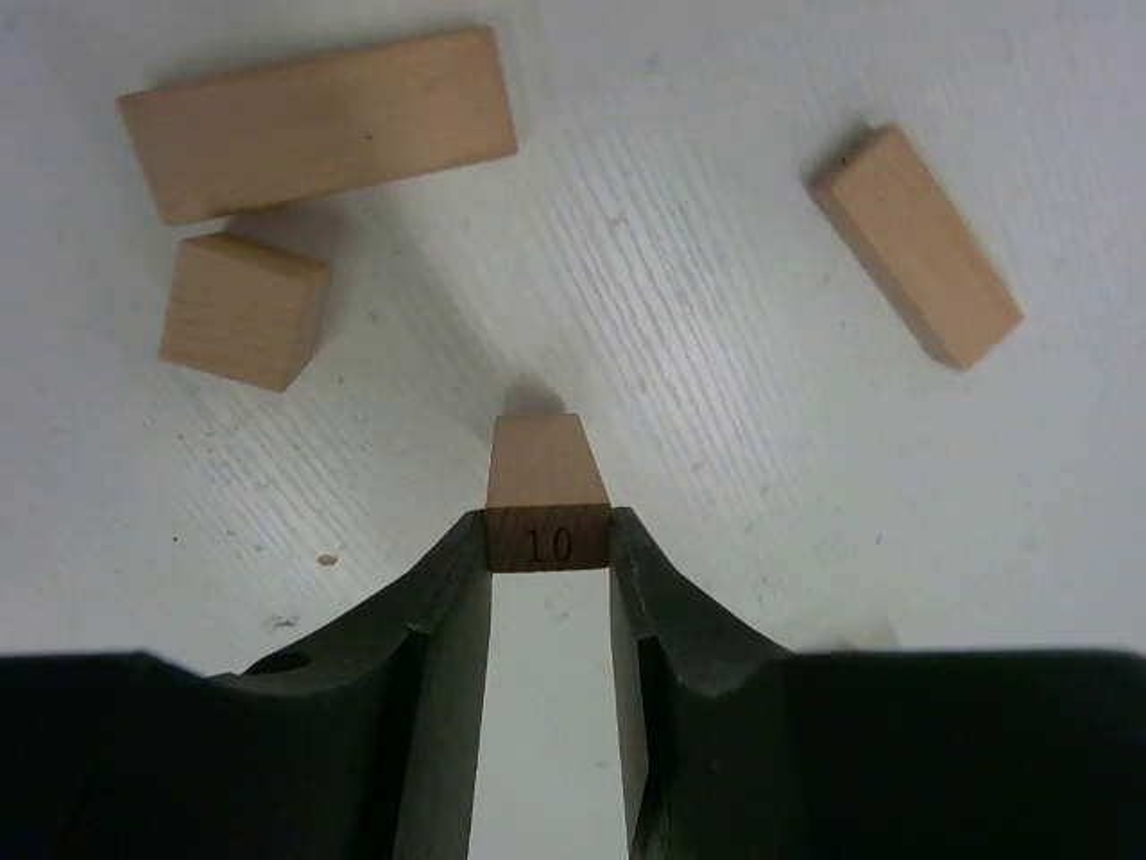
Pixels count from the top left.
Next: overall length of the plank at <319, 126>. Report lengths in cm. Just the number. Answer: 8.9
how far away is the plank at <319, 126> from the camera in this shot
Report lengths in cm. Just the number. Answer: 16.9
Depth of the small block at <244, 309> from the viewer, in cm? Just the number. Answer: 16.6
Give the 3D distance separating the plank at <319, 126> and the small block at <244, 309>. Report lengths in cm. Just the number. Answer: 4.8
